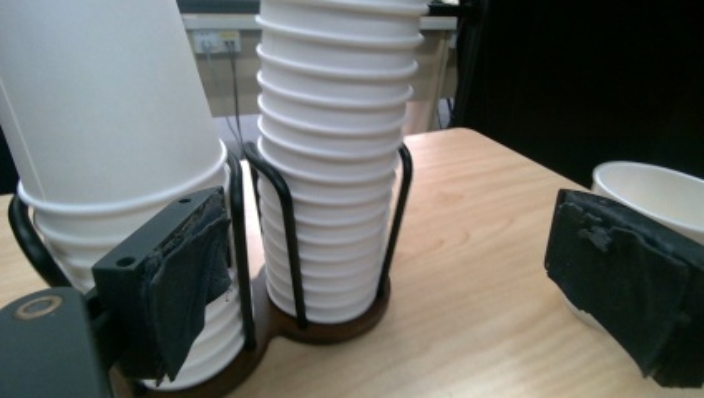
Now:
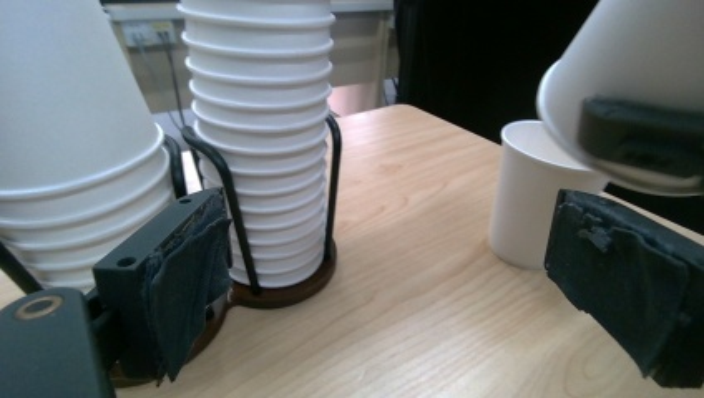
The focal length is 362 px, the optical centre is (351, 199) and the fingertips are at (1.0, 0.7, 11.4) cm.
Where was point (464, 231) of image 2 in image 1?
[533, 278]
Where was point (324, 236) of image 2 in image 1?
[380, 272]
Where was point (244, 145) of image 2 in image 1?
[310, 170]
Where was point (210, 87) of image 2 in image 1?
[280, 105]
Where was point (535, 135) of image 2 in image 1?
[632, 179]
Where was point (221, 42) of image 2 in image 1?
[298, 58]
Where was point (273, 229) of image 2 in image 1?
[328, 261]
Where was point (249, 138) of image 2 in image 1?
[317, 164]
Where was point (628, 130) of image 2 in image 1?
out of view
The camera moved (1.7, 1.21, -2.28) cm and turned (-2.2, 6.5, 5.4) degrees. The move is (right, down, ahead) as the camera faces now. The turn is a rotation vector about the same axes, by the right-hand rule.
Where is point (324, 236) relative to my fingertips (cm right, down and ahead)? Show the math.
In image 1: (380, 272)
Lens distortion: small
Without the rotation = (380, 272) rotated by (2.2, -6.5, -5.4) degrees = (345, 256)
Disparity in x = 345 - 324 = 21 px
Pixels from centre = 345 - 351 = -6 px
Depth = (focal length * move right - pixels from centre * move ahead) / disparity = (362 * 1.7 - (-6) * (-2.28)) / 21 = (615.4 - 13.68) / 21 = 601.72 / 21 = 28.7 cm
Right of the camera = (x - centre x) * depth / focal length = (324 - 351) * 28.7 / 362 = -2.1 cm
Down from the camera = (y - centre y) * depth / focal length = (236 - 199) * 28.7 / 362 = 2.9 cm
Offset = (right, down, depth) - fingertips = (-2.1, 2.9, 28.7) - (1.0, 0.7, 11.4) = (-3.1, 2.2, 17.3) cm
Between the fingers? no
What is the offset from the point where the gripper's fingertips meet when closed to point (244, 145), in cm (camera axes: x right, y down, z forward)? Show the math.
In image 1: (310, 170)
Lens distortion: small
Without the rotation = (310, 170) rotated by (2.2, -6.5, -5.4) degrees = (264, 161)
Disparity in x = 264 - 244 = 20 px
Pixels from centre = 264 - 351 = -87 px
Depth = (focal length * move right - pixels from centre * move ahead) / disparity = (362 * 1.7 - (-87) * (-2.28)) / 20 = (615.4 - 198.36) / 20 = 417.04 / 20 = 20.9 cm
Right of the camera = (x - centre x) * depth / focal length = (244 - 351) * 20.9 / 362 = -6.2 cm
Down from the camera = (y - centre y) * depth / focal length = (145 - 199) * 20.9 / 362 = -3.1 cm
Offset = (right, down, depth) - fingertips = (-6.2, -3.1, 20.9) - (1.0, 0.7, 11.4) = (-7.2, -3.8, 9.5) cm
Between the fingers? no
